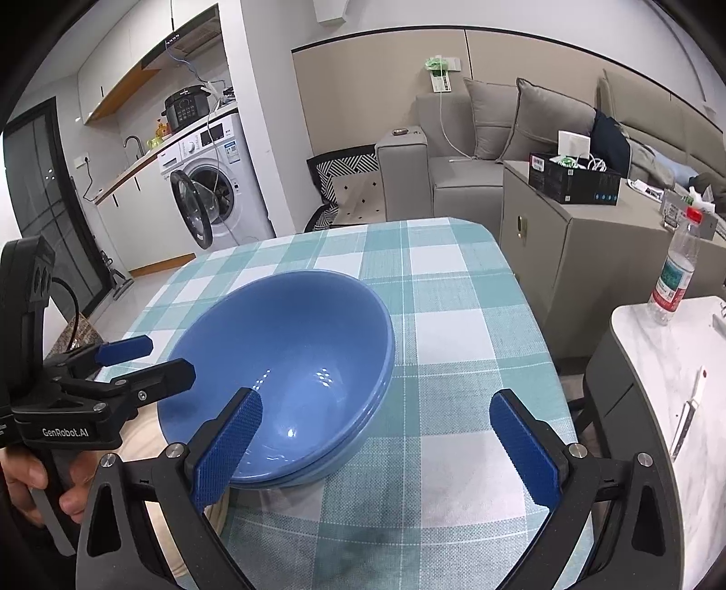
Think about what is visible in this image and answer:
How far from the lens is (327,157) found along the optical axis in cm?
155.0

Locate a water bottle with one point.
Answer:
[675,277]

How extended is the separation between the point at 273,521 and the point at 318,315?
6.92 inches

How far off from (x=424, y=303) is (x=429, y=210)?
80.0cm

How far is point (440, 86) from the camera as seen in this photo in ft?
3.730

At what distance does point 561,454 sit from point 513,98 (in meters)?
1.533

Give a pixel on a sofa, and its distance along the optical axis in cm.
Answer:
[477,167], 107.0 cm

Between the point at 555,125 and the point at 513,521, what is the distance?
132.8 cm

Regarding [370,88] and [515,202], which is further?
[370,88]

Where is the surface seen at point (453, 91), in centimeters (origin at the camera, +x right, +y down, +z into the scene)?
(43.4, -124.4, 114.0)

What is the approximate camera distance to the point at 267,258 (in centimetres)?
48.5

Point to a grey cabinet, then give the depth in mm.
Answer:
(567, 235), 385 mm

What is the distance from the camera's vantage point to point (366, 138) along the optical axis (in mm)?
1473

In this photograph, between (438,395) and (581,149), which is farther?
(581,149)

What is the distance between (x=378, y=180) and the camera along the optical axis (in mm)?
1652

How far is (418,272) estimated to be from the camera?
37.2 cm

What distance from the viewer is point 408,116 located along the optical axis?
134.4cm

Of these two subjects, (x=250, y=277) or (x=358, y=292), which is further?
(x=250, y=277)

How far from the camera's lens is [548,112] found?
751mm

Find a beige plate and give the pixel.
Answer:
(147,433)

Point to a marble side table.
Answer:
(658,363)

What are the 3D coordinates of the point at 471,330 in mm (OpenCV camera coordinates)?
(100, 17, 281)
